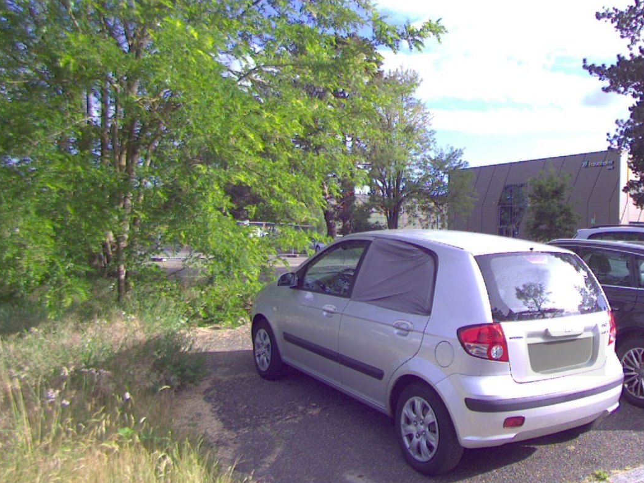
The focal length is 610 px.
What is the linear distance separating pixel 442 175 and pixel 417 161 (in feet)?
8.67

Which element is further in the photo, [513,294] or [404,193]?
[404,193]

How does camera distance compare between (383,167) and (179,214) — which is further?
(383,167)

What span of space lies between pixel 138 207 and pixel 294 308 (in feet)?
12.4

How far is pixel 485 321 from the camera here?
11.9 feet

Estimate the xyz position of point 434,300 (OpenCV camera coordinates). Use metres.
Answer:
(0.72, 0.36, 3.77)

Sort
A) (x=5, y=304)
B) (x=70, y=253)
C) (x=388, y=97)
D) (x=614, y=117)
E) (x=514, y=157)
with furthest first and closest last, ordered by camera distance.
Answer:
(x=514, y=157)
(x=614, y=117)
(x=388, y=97)
(x=5, y=304)
(x=70, y=253)

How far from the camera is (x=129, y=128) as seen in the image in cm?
1006

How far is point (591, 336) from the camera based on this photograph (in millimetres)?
3927

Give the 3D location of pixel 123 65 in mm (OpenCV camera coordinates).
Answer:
(-2001, -1743, 6563)

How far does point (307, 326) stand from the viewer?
5.06m

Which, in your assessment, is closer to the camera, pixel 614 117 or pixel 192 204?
pixel 192 204

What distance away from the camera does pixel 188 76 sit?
6.35 meters

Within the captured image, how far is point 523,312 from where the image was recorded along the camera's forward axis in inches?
150

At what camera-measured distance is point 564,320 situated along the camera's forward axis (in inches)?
146

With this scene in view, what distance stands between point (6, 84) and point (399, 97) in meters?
5.34

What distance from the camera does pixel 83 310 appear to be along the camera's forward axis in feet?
26.2

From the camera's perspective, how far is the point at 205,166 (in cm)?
666

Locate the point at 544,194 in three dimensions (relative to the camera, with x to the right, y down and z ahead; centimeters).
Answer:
(1858, -378, 4858)

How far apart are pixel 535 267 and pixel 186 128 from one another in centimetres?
409

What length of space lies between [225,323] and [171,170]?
2.55 metres

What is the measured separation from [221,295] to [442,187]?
1478 inches

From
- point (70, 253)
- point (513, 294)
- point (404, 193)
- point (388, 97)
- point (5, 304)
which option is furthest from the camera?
point (404, 193)
